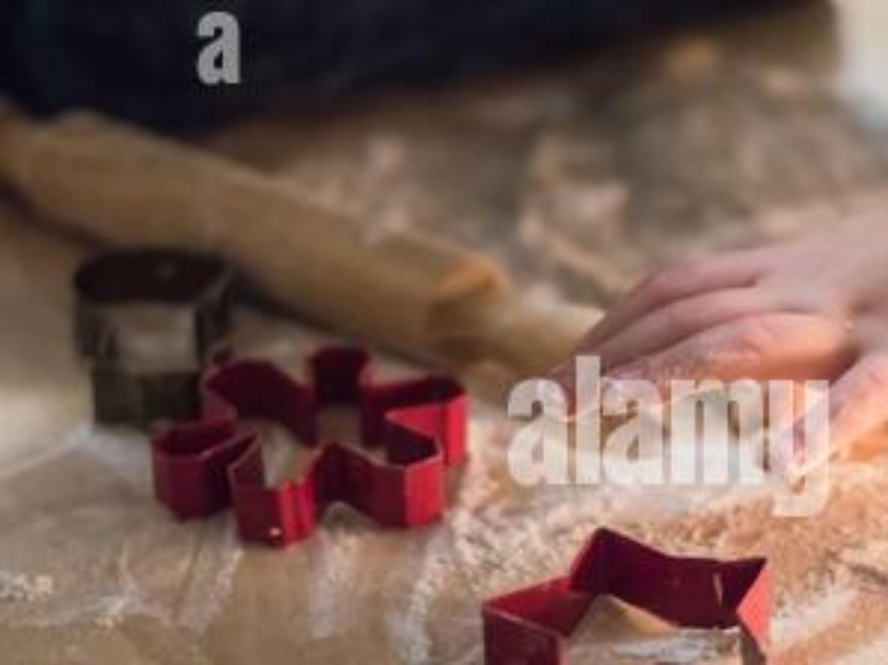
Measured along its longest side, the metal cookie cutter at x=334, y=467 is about 73 mm.
